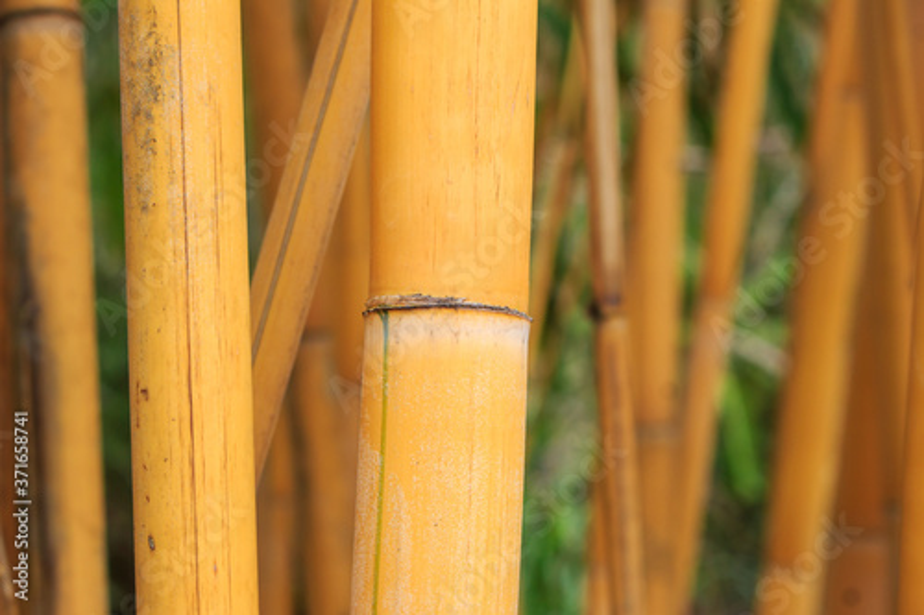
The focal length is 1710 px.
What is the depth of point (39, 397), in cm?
68.1
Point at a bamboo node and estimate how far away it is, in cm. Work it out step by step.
Location: (435, 305)
Endpoints: (366, 301), (531, 318)
Size in the image = √((531 − 366)² + (318 − 301)²) = 166 px
Real size ≈ 5.5 cm
Distance from the camera = focal length × real size ÷ size in the image = 1710 × 5.5 ÷ 166 = 56.7 cm
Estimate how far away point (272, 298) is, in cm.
62.2
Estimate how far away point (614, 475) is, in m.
0.77
